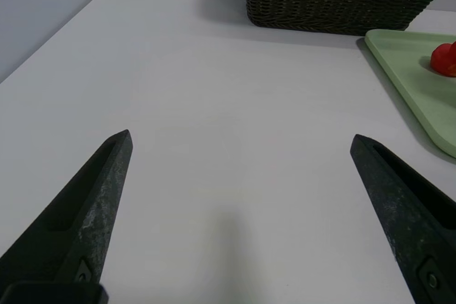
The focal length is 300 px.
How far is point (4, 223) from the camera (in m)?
0.192
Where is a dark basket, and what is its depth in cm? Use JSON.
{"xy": [347, 8], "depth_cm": 40.6}
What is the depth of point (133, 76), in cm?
32.8
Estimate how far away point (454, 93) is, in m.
0.335
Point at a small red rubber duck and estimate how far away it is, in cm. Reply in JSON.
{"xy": [451, 62], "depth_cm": 35.3}
